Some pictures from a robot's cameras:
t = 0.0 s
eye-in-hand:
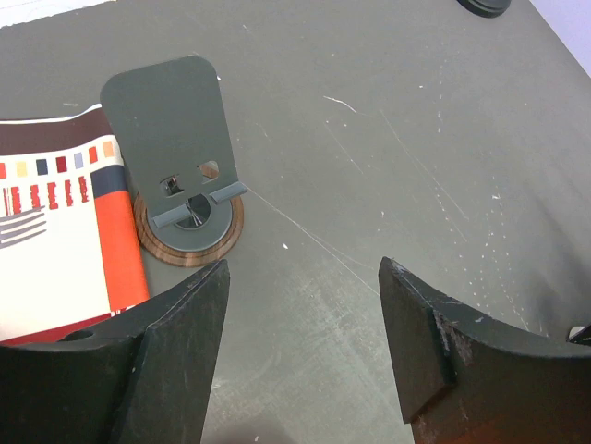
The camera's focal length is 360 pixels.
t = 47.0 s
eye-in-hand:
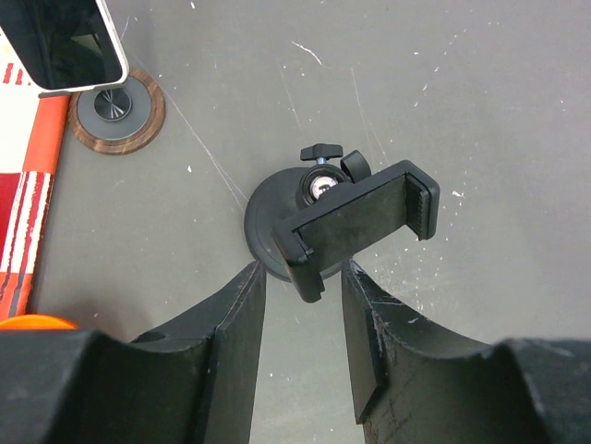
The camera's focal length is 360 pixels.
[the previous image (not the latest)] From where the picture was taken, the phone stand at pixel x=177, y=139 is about 8.9 in away.
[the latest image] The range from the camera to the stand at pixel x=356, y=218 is 6.2 in.
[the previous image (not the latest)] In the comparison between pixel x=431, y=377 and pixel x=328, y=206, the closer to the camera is pixel x=431, y=377.
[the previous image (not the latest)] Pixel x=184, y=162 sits 9.4 in from the camera.
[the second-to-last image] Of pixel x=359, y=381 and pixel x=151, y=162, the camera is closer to pixel x=151, y=162.
